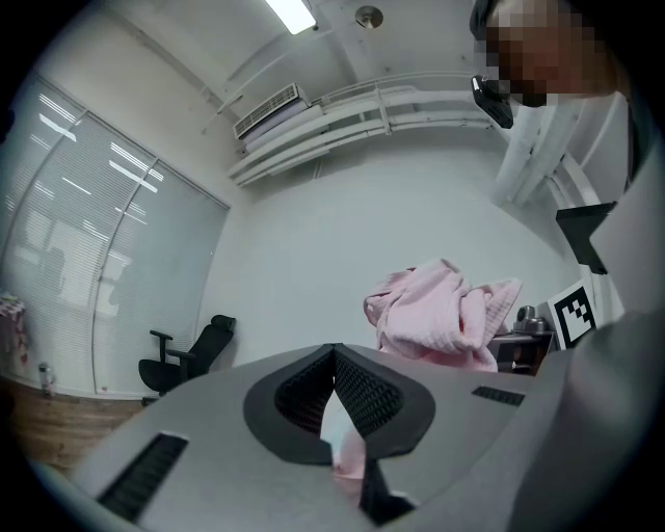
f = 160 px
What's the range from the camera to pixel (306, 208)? 159 centimetres from the camera.
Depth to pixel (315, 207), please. About 153 centimetres.
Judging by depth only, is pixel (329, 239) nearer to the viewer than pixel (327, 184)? Yes.
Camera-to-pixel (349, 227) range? Roughly 127 centimetres from the viewpoint.
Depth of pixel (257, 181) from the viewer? Estimated at 225 centimetres.
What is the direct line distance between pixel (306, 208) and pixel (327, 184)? Close to 36 centimetres.
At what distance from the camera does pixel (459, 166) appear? 100 centimetres.
